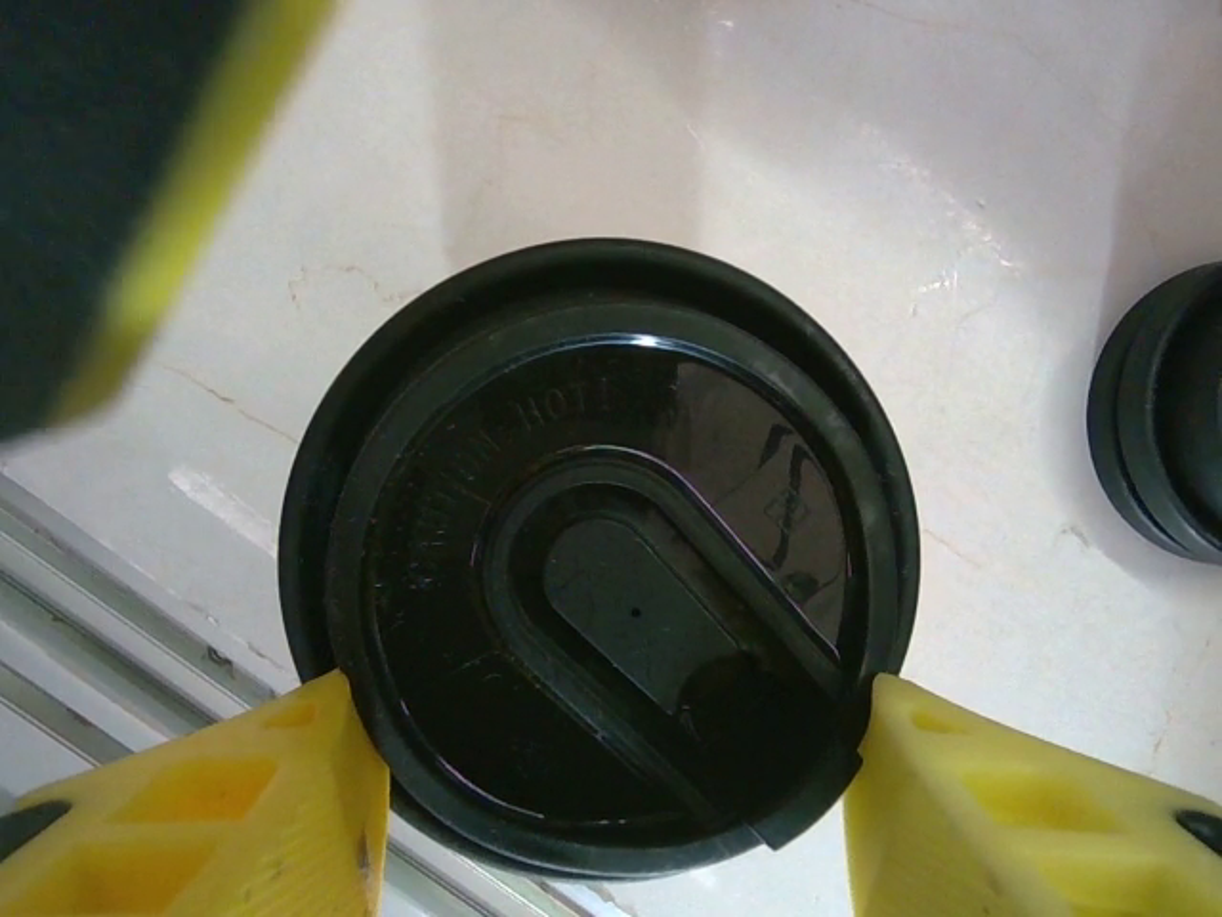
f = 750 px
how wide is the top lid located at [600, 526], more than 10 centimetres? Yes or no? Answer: No
